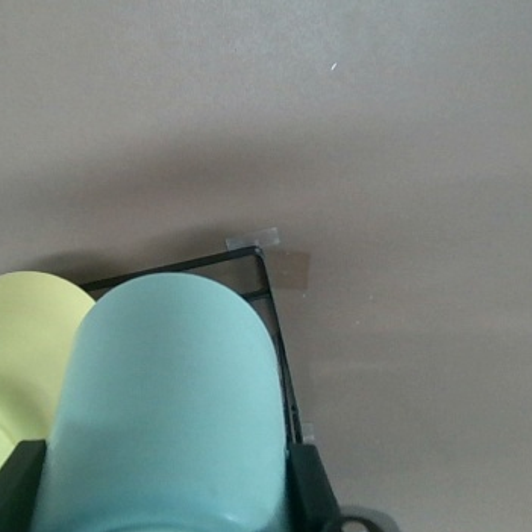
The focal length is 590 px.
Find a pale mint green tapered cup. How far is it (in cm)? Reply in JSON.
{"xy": [161, 519], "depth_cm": 11.8}
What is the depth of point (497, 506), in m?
0.388
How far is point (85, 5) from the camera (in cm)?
30.7
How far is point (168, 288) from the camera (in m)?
0.189
